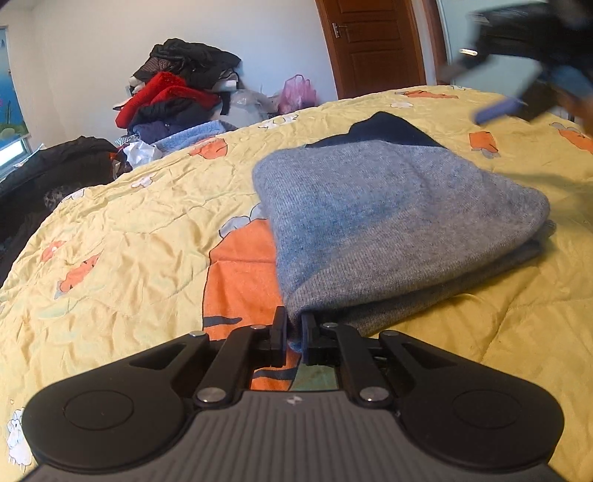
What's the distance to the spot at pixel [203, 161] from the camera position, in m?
Depth: 0.507 m.
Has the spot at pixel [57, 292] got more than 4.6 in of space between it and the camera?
yes
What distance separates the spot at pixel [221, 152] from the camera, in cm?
Looks like 52.3 cm.
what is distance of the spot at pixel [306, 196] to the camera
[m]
That's 0.197 m.
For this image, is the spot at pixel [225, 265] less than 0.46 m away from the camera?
yes
